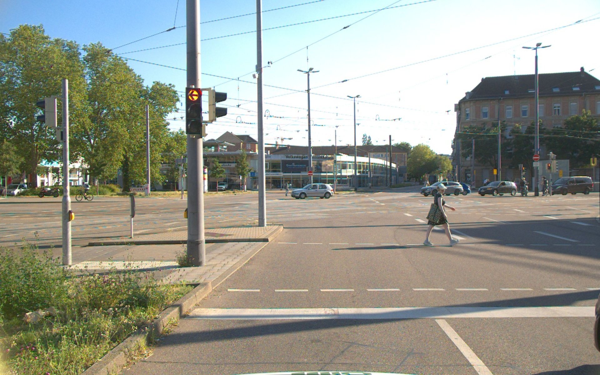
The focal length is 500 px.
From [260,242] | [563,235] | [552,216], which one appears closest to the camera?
[260,242]

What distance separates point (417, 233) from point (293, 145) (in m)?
42.9

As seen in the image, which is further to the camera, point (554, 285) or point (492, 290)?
point (554, 285)

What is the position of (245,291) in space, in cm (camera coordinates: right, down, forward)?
(-87, 148, 730)

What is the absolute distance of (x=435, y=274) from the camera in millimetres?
8867

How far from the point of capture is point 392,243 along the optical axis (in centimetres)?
1341

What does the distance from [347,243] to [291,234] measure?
241 centimetres

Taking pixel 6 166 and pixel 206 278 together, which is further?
pixel 6 166

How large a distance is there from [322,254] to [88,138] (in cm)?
6817

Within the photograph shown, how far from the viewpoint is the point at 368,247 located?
41.5ft

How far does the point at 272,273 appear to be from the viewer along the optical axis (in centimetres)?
878

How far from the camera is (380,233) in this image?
1598 cm

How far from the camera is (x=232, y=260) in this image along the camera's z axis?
32.8 ft

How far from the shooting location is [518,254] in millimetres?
11605

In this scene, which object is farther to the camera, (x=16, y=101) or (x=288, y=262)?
(x=16, y=101)

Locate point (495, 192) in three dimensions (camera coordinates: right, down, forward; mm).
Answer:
(19033, 768, 50497)

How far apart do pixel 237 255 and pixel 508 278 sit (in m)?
5.32

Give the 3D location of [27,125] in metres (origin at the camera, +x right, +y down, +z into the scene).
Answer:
(-31.88, -6.43, 58.07)

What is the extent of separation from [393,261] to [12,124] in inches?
2535

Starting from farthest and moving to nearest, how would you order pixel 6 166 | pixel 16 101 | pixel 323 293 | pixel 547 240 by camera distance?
1. pixel 16 101
2. pixel 6 166
3. pixel 547 240
4. pixel 323 293

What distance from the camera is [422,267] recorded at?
9.50 m

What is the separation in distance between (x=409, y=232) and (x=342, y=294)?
980 cm

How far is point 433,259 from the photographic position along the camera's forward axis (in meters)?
10.6
